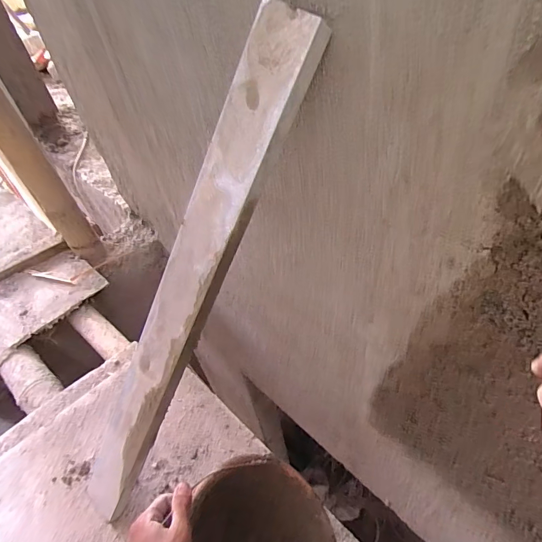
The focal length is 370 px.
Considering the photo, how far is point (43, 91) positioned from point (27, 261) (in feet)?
3.302

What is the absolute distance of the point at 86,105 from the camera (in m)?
0.968

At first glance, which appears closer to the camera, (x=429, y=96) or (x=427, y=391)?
(x=429, y=96)

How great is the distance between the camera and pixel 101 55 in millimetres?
767

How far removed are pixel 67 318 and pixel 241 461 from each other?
0.765 m

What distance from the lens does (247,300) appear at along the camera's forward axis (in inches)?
39.00

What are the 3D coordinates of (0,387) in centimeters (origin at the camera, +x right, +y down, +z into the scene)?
(-71.6, 31.0, 99.1)

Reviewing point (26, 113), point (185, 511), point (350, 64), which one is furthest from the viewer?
point (26, 113)

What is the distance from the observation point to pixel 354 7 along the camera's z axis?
33.1cm

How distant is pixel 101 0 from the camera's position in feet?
2.123

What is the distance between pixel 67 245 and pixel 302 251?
0.855 metres

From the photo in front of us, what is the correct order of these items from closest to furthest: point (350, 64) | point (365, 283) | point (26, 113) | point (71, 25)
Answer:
1. point (350, 64)
2. point (365, 283)
3. point (71, 25)
4. point (26, 113)

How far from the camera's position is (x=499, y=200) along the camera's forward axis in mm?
335

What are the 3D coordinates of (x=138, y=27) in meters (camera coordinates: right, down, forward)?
(-0.212, -0.393, 0.606)

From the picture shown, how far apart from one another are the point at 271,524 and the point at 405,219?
52.6 centimetres

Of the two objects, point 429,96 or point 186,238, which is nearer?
point 429,96

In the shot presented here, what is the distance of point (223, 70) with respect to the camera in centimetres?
51.7

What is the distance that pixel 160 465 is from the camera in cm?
72.0

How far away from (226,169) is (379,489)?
1.042 m

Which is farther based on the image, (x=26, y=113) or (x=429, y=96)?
(x=26, y=113)

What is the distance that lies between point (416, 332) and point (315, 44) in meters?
0.395

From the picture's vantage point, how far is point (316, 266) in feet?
2.080

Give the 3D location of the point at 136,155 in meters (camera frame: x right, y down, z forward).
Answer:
(-0.336, -0.290, 0.942)
